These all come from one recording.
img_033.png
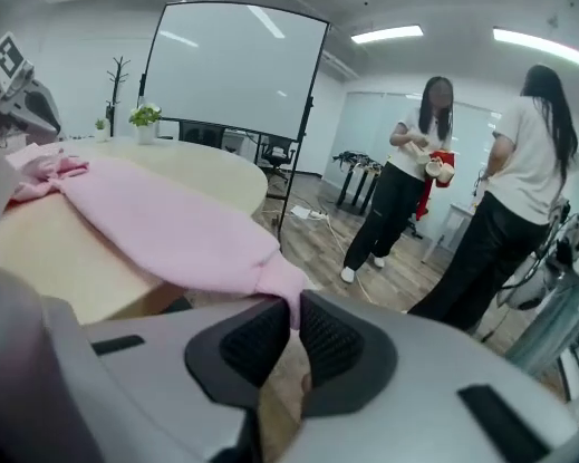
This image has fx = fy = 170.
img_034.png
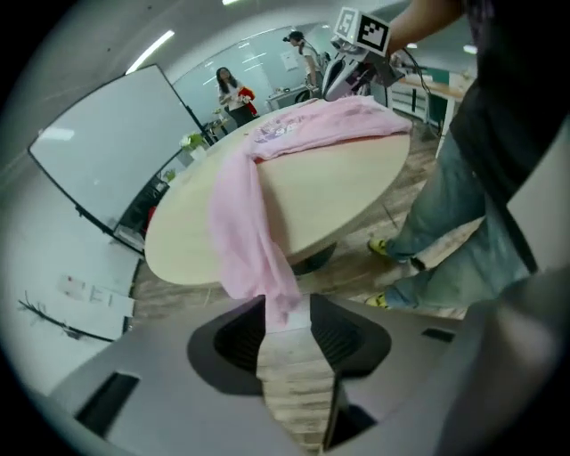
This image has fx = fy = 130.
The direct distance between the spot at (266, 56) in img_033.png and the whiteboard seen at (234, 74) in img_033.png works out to 0.23 metres.
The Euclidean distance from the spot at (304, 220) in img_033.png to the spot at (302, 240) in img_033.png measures 0.42 metres.
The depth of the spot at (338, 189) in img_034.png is 0.17 metres.
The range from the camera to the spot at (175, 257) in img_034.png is 0.22 metres.
